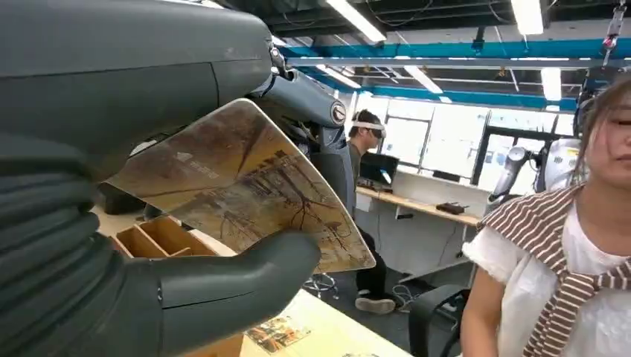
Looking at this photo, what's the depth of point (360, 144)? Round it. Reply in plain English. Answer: Along the camera's viewing axis, point (360, 144) is 2.0 metres out.
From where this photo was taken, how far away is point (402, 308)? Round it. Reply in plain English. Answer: The depth of point (402, 308) is 2.1 metres.
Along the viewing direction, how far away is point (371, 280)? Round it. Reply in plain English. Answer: Seen from the camera, point (371, 280) lies at a depth of 2.0 metres.
